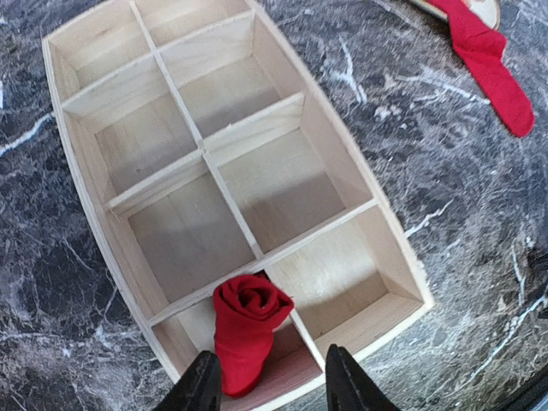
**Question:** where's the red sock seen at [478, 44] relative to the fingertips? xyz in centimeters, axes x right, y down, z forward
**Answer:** [23.1, -23.0, 14.2]

